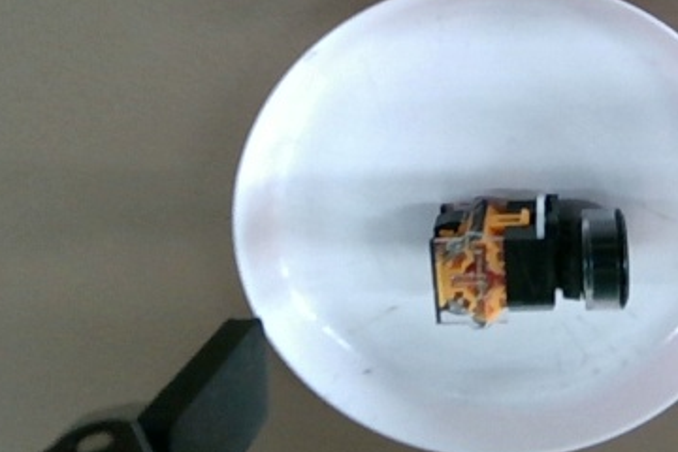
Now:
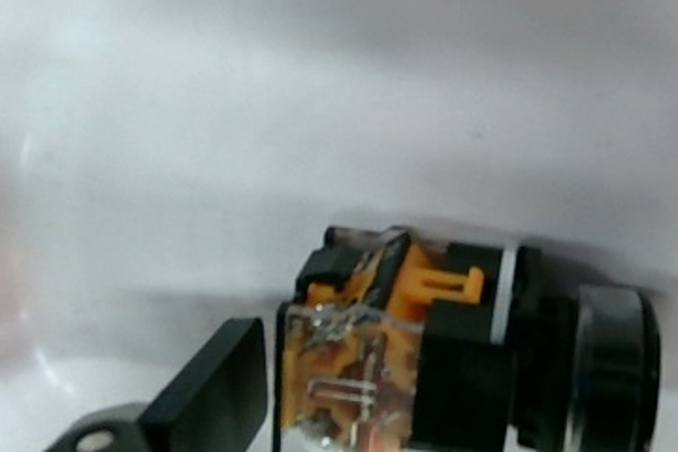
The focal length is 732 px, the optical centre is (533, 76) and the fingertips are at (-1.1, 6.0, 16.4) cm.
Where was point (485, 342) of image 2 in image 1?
[534, 239]
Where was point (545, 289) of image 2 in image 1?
[562, 212]
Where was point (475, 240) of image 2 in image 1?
[521, 197]
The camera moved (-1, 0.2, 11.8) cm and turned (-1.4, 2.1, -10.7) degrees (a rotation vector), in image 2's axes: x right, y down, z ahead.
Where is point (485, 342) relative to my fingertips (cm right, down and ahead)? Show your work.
Same point in image 1: (534, 239)
Lens distortion: small
Without the rotation = (534, 239) rotated by (1.4, -2.1, 10.7) degrees = (479, 216)
Disparity in y = 216 − 342 = -126 px
Pixels from centre = 216 − 76 = 140 px
Depth = (focal length × move down − pixels from centre × move ahead) / disparity = (732 × 0.2 − 140 × 11.8) / (-126) = (146.4 − 1652) / (-126) = -1505.6 / (-126) = 11.9 cm
Right of the camera = (x − centre x) × depth / focal length = (485 − 533) × 11.9 / 732 = -0.8 cm
Down from the camera = (y − centre y) × depth / focal length = (342 − 76) × 11.9 / 732 = 4.3 cm
From the fingertips = (right, down, depth) − fingertips = (-0.8, 4.3, 11.9) − (-1.1, 6.0, 16.4) = (0.3, -1.7, -4.5) cm
Between the fingers? no
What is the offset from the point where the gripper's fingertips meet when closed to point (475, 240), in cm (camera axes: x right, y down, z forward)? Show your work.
Same point in image 1: (521, 197)
Lens distortion: small
Without the rotation = (521, 197) rotated by (1.4, -2.1, 10.7) degrees = (474, 172)
Disparity in y = 172 − 240 = -68 px
Pixels from centre = 172 − 76 = 96 px
Depth = (focal length × move down − pixels from centre × move ahead) / disparity = (732 × 0.2 − 96 × 11.8) / (-68) = (146.4 − 1132.8) / (-68) = -986.4 / (-68) = 14.5 cm
Right of the camera = (x − centre x) × depth / focal length = (475 − 533) × 14.5 / 732 = -1.1 cm
Down from the camera = (y − centre y) × depth / focal length = (240 − 76) × 14.5 / 732 = 3.2 cm
From the fingertips = (right, down, depth) − fingertips = (-1.1, 3.2, 14.5) − (-1.1, 6.0, 16.4) = (0.0, -2.8, -1.9) cm
Between the fingers? no
